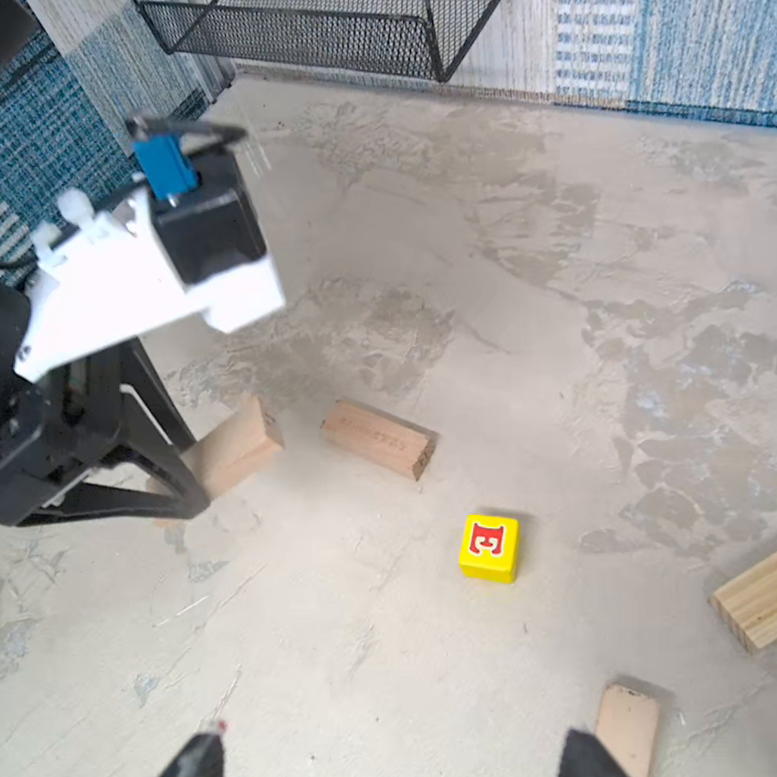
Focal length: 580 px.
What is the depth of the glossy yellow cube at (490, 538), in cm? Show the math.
True span ≈ 3.2 cm
Edges: (485, 578), (493, 516)
Span in the image = sqrt((493 - 485)^2 + (578 - 516)^2) = 63 px
Distance from the camera = focal length * true span / span in the image = 580 * 3.2 / 63 = 29.5 cm
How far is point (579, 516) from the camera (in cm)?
33.0
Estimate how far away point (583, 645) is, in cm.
29.7
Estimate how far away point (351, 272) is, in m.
0.48
